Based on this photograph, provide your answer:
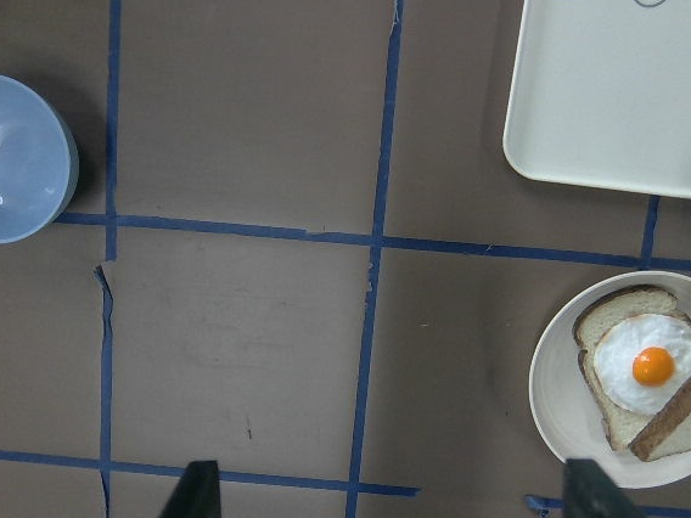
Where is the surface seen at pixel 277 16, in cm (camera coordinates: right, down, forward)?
(-5.8, -20.8, 48.6)

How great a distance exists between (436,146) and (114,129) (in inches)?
11.23

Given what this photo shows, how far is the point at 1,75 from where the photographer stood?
44.9 centimetres

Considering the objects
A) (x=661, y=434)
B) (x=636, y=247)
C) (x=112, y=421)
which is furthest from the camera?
(x=112, y=421)

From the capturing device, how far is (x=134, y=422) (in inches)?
21.16

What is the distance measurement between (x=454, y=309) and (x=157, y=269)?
10.84 inches

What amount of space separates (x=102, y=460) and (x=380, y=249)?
1.111ft

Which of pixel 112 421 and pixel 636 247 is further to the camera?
pixel 112 421

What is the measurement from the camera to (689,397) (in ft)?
1.41

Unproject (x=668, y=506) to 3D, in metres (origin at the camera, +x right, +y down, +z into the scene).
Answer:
(0.311, 0.239, 0.536)

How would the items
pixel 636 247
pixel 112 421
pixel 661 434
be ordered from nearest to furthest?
pixel 661 434
pixel 636 247
pixel 112 421

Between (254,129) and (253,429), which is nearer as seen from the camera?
(254,129)

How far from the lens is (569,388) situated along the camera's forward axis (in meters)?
0.52

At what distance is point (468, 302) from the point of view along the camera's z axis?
51.5 cm

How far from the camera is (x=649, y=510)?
537 millimetres

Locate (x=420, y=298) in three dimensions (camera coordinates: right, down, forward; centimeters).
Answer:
(6.9, 3.6, 51.5)

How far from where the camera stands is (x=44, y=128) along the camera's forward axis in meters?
0.49

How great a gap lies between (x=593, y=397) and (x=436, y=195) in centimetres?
23.8

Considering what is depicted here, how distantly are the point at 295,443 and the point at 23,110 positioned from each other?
385mm

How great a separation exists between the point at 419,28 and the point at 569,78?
0.14 metres

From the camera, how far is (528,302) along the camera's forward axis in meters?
0.51

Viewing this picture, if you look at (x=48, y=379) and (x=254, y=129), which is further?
(x=48, y=379)

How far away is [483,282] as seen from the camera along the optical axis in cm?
51.2
